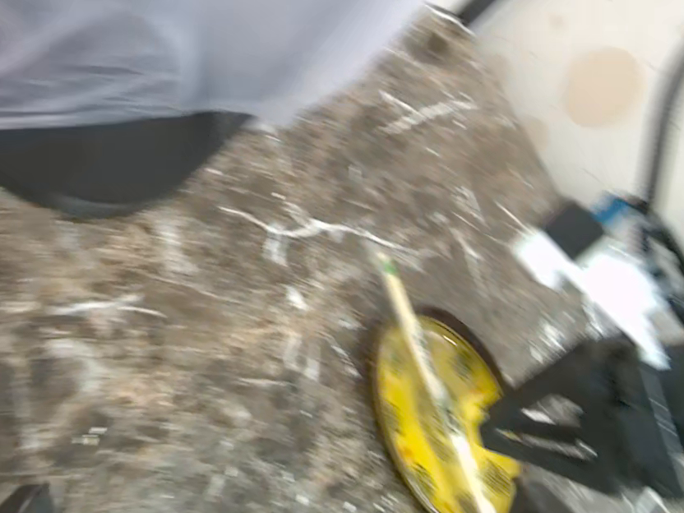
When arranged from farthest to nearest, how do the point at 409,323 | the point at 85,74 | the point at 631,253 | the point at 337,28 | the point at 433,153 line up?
the point at 433,153 > the point at 409,323 > the point at 631,253 > the point at 337,28 > the point at 85,74

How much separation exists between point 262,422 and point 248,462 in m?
0.02

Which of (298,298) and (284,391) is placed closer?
(284,391)

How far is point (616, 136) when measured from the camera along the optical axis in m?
0.80

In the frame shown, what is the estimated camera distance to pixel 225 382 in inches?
12.37

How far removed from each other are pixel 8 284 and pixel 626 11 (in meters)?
0.82

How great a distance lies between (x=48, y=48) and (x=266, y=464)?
0.23 metres

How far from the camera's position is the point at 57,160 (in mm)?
272

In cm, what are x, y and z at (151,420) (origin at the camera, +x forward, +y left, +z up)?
(27.6, 9.7, -7.6)

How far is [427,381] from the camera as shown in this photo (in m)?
0.41

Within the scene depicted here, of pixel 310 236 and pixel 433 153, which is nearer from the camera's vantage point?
pixel 310 236

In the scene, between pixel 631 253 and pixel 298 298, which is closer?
pixel 631 253

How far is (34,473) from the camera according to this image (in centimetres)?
23.2

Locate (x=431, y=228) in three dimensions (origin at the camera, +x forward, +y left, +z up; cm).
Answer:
(52.9, -8.0, 2.6)

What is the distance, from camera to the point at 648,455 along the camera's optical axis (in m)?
0.30

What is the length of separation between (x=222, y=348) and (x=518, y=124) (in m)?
0.61

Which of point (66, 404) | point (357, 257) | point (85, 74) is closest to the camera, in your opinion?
point (85, 74)

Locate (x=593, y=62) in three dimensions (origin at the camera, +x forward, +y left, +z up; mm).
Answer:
(803, -348, 259)

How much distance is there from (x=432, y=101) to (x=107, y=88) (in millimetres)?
508

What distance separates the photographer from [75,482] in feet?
0.80

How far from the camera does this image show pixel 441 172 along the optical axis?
590 millimetres

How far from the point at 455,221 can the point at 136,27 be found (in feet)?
1.43

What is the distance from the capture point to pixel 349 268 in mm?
428
